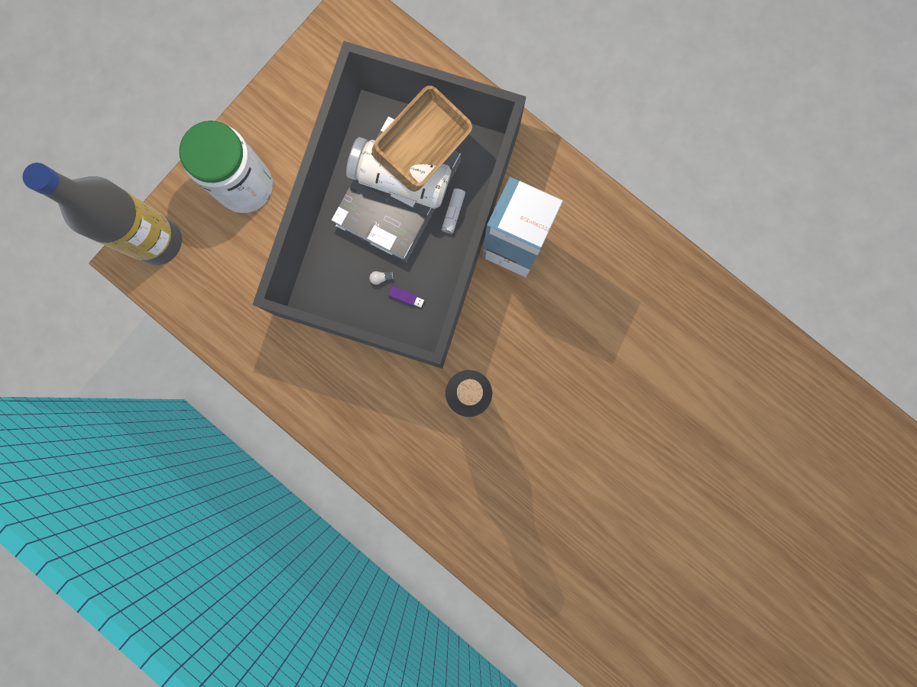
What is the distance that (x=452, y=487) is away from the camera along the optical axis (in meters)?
1.03

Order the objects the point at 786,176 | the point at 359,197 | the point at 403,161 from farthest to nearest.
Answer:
the point at 786,176, the point at 359,197, the point at 403,161

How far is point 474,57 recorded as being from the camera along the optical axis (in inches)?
77.19

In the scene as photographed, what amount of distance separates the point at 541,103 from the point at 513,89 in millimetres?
87

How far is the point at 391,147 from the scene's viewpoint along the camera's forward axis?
37.71 inches

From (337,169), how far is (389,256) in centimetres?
15.5

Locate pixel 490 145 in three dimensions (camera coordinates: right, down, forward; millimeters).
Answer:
(49, -300, 1066)

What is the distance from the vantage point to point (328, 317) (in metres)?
1.04

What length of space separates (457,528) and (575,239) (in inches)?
18.15

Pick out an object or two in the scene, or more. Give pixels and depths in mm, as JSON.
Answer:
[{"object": "box", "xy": [519, 226], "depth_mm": 863}, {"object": "jar", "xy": [225, 166], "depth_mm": 911}]

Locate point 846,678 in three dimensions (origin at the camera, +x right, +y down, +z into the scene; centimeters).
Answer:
(55.1, 47.6, 100.2)

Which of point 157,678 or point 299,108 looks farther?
point 299,108

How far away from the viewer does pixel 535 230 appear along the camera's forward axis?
2.831 feet

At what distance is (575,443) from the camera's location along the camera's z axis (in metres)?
1.03

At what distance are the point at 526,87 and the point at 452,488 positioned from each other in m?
1.32

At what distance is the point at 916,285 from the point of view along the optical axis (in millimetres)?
1903

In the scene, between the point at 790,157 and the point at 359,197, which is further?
the point at 790,157

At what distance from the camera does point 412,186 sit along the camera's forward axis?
0.95 meters
